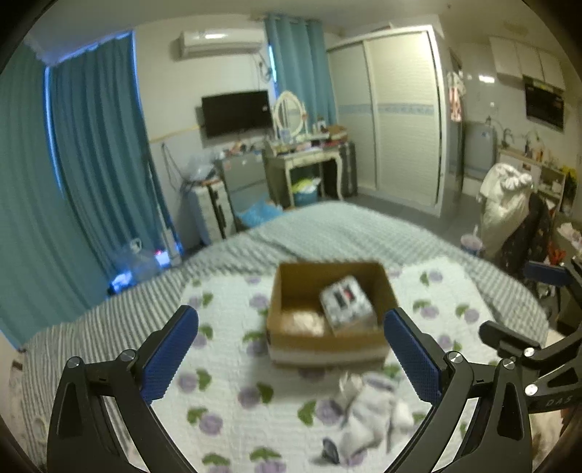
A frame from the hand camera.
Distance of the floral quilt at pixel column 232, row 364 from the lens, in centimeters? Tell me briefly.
It's about 38 cm away.
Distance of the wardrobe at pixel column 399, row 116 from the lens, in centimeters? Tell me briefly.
It's about 188 cm away.
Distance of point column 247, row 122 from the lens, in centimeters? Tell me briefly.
It's about 201 cm away.
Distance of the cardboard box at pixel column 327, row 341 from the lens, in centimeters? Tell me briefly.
It's about 30 cm away.
